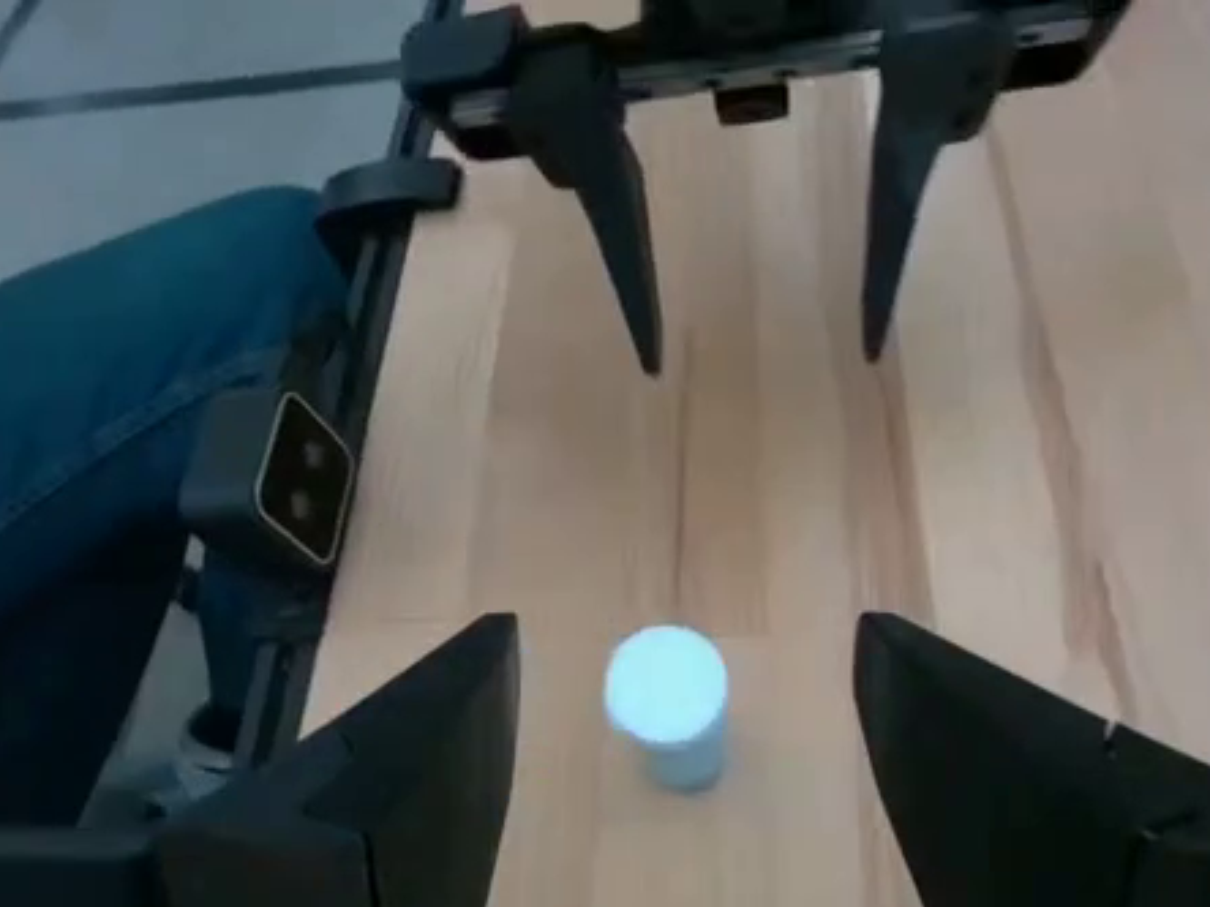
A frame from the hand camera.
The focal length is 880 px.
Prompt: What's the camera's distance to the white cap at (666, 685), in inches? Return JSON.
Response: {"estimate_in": 7.4}

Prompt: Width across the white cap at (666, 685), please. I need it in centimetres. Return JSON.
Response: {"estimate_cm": 2.6}

